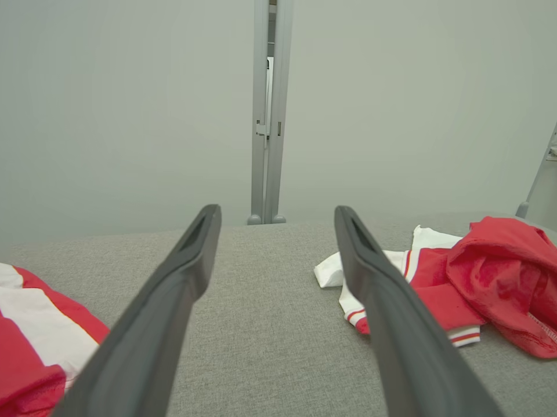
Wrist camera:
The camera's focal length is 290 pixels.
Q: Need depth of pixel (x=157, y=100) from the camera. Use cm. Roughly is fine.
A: It's about 63 cm away.
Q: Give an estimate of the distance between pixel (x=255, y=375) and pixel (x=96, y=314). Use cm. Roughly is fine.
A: I get 17 cm.
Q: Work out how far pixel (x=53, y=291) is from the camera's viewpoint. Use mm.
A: I'd estimate 283 mm.
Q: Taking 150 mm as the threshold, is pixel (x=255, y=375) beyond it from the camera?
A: yep
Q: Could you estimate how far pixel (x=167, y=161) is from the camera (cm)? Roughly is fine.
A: Depth: 69 cm.
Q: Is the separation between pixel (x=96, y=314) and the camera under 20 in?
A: yep
